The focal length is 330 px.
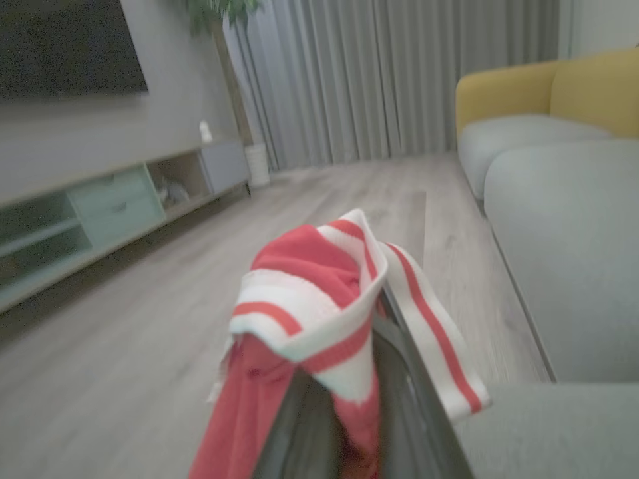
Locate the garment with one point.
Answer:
[312, 292]

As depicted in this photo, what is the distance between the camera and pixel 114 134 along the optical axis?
7.032 feet

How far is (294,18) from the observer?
3.209m

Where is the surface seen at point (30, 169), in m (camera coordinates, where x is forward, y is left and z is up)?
(1.720, 1.410, 0.340)

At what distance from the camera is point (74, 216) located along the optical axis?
1.579 meters

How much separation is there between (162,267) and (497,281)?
156.7cm

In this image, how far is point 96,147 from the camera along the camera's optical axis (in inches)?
80.42

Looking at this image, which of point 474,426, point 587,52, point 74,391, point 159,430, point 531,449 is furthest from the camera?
point 587,52

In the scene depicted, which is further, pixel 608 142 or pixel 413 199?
pixel 413 199

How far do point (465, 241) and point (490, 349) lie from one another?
0.661 meters

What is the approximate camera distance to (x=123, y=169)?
5.835 ft

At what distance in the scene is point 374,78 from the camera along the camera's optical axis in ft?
10.499

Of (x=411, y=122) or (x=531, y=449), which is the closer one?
(x=531, y=449)

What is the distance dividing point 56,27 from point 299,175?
199.6cm

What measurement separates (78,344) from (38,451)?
0.470m

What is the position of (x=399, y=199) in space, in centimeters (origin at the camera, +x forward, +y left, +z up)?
(202.6, -50.3, 25.1)

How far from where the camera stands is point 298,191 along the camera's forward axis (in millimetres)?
2710

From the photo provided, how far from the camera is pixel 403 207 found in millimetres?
1890
